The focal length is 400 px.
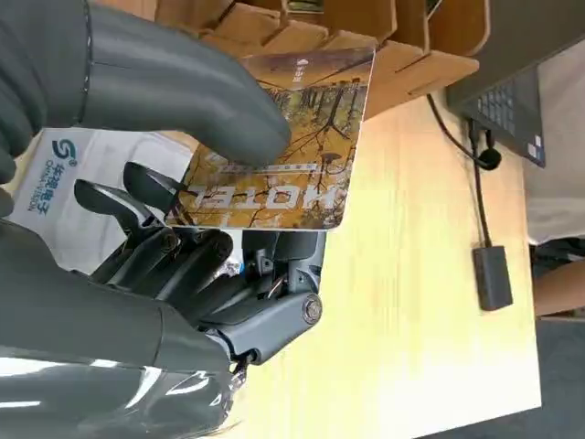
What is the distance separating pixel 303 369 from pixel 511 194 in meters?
0.457

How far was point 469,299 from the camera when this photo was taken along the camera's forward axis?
458 millimetres

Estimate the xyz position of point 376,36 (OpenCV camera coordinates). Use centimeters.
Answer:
(4.3, -9.5, 20.6)

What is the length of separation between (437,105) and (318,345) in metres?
0.329

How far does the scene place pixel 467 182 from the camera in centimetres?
49.8

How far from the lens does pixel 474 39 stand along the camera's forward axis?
22.4 centimetres

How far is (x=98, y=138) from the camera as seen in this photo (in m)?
0.210

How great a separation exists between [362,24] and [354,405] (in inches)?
10.62

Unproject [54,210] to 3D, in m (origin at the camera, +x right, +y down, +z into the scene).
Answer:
(-0.117, -0.004, 0.191)

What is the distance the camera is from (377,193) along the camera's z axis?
1.214ft

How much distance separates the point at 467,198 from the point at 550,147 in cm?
30.8

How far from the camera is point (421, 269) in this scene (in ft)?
1.316

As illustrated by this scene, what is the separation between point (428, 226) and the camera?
0.422m

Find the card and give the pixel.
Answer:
(291, 156)

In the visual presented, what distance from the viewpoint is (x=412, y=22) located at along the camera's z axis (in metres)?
0.221

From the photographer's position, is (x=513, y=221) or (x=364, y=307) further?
(x=513, y=221)

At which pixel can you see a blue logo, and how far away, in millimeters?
[63,150], 198 millimeters

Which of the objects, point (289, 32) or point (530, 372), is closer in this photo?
point (289, 32)

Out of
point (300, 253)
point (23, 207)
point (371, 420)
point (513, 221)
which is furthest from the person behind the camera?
point (513, 221)
